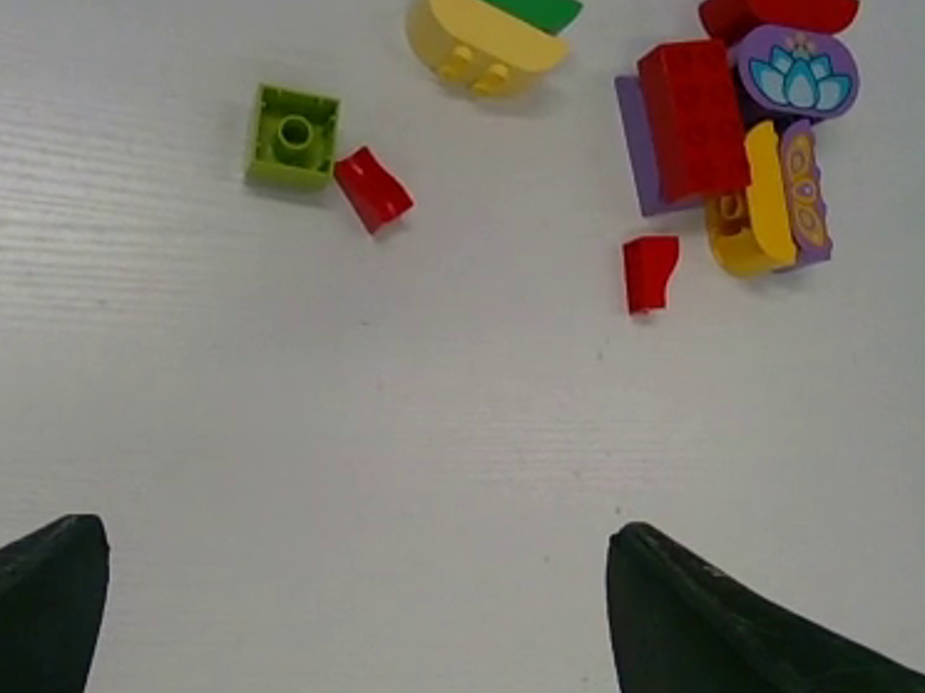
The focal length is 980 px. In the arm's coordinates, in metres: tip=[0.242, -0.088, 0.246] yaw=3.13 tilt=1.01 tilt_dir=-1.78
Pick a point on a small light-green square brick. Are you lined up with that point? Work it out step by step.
Small light-green square brick: at (294, 135)
Going straight down, the gripper lands at: (188, 531)
Error right in the picture ≈ 0.034 m
Error up in the picture ≈ 0.153 m
Picture right, in the arm's axes = (cos(yaw), sin(yaw)) = (cos(3.13), sin(3.13)) = (-1.000, 0.012)
Picture up, in the arm's axes = (-sin(yaw), cos(yaw)) = (-0.012, -1.000)
Move = error right × picture right + error up × picture up = 0.034 × (-1.000, 0.012) + 0.153 × (-0.012, -1.000) = (-0.036, -0.153) m
New position = tip + move = (0.242, -0.088) + (-0.036, -0.153) = (0.206, -0.241) m
Distance to move = √((-0.036)² + (-0.153)²) = 0.157 m
Lined up (within 0.02 m)? 0.157 ≥ 0.02, so no
